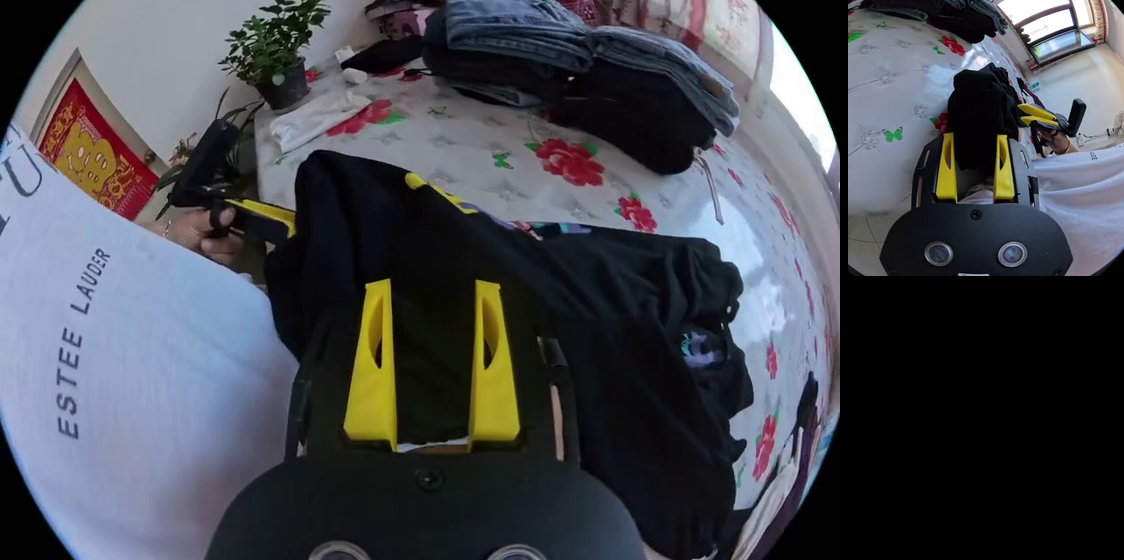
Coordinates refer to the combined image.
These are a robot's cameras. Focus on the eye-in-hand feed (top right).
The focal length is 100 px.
Query: How far off is pixel (x=902, y=149) from whoever took this picture?
[A] 27.7 centimetres
[B] 18.2 centimetres
Result: B
Query: Distance of pixel (x=1058, y=84) from camera < 100 centimetres?
[A] No
[B] Yes
Result: A
Query: I'm trying to figure out if pixel (x=893, y=94) or pixel (x=1017, y=77) is closer to the camera. Which?
[A] pixel (x=893, y=94)
[B] pixel (x=1017, y=77)
Result: A
Query: Taking depth into account, what's the distance between pixel (x=899, y=187) and pixel (x=902, y=149)?
[A] 13.3 centimetres
[B] 8.3 centimetres
Result: B
Query: I'm trying to figure out if pixel (x=913, y=133) or pixel (x=1049, y=84) is closer to the camera. Which?
[A] pixel (x=1049, y=84)
[B] pixel (x=913, y=133)
Result: B
Query: camera to pixel (x=899, y=187) distance pls
[A] 15.3 centimetres
[B] 9.8 centimetres
[C] 24.1 centimetres
Result: A
